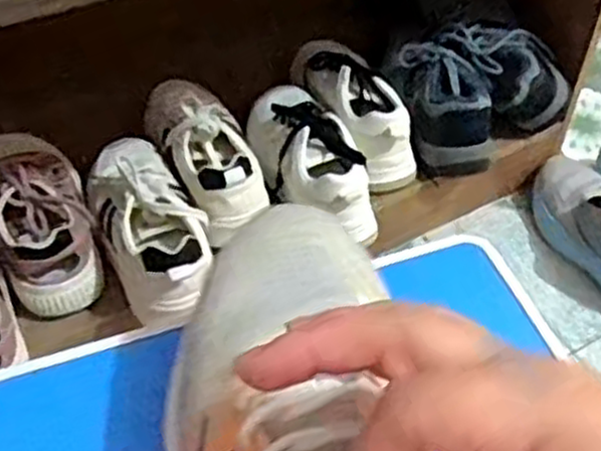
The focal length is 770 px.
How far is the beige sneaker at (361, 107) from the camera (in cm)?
94.0
